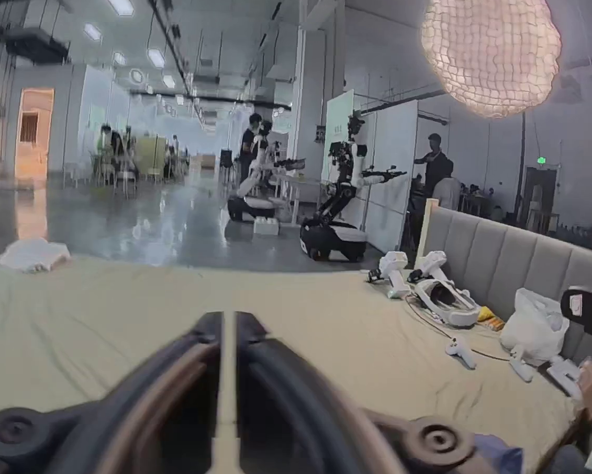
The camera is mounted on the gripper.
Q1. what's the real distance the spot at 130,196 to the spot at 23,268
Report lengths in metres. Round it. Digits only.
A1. 4.7

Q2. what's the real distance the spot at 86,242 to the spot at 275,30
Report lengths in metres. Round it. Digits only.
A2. 6.9

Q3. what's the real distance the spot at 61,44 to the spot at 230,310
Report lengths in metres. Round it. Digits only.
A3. 7.7

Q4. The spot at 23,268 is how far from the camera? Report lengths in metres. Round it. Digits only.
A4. 0.8

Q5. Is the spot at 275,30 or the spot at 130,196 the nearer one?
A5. spot at 130,196

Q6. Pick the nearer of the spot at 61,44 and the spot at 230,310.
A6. spot at 230,310

